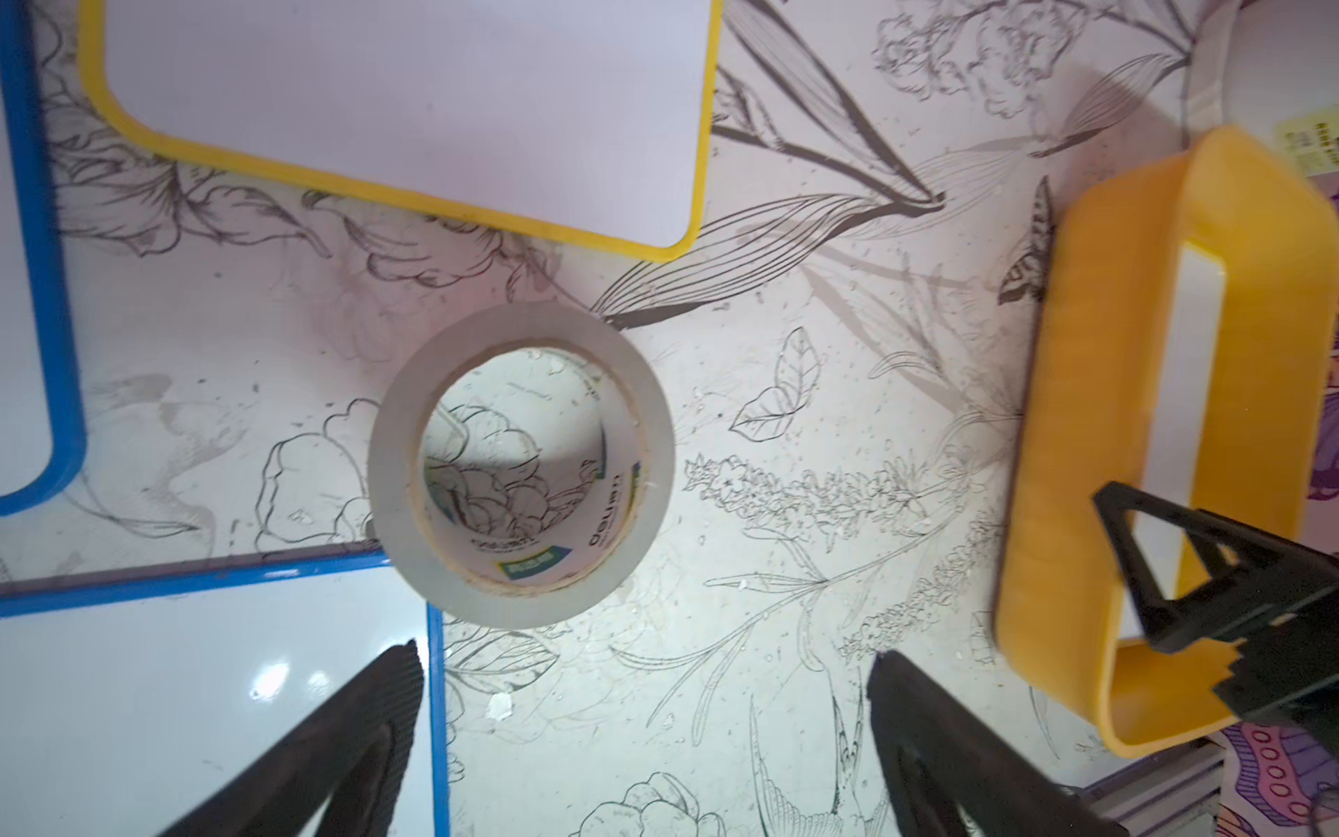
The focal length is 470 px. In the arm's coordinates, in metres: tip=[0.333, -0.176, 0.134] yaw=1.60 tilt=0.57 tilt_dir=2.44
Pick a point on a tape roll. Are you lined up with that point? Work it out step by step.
Tape roll: pixel (527, 579)
Going straight down, the gripper lands at: (537, 515)
Offset right in the image ~ -0.011 m
Offset up in the image ~ -0.010 m
Image right, in the arm's axes = (cos(yaw), sin(yaw)) = (cos(1.60), sin(1.60)) = (-0.029, 1.000)
Image up, in the arm's axes = (-sin(yaw), cos(yaw)) = (-1.000, -0.029)
Move = offset right * image right + offset up * image up = -0.011 * (-0.029, 1.000) + (-0.010) * (-1.000, -0.029) = (0.010, -0.011) m
Target = tip + move = (0.333, -0.176) + (0.010, -0.011) = (0.343, -0.187) m
Distance to move = sqrt(0.010**2 + (-0.011)**2) = 0.015 m
Lined up (within 0.02 m)? 0.015 < 0.02, so yes
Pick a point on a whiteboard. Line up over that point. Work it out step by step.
Whiteboard: pixel (527, 109)
Going straight down, the gripper lands at: (537, 515)
Offset right in the image ~ -0.003 m
Offset up in the image ~ 0.160 m
Image right, in the arm's axes = (cos(yaw), sin(yaw)) = (cos(1.60), sin(1.60)) = (-0.029, 1.000)
Image up, in the arm's axes = (-sin(yaw), cos(yaw)) = (-1.000, -0.029)
Move = offset right * image right + offset up * image up = -0.003 * (-0.029, 1.000) + 0.160 * (-1.000, -0.029) = (-0.160, -0.008) m
Target = tip + move = (0.333, -0.176) + (-0.160, -0.008) = (0.173, -0.184) m
Distance to move = sqrt((-0.160)**2 + (-0.008)**2) = 0.160 m
Lined up before the move (within 0.02 m)? 0.160 >= 0.02, so no
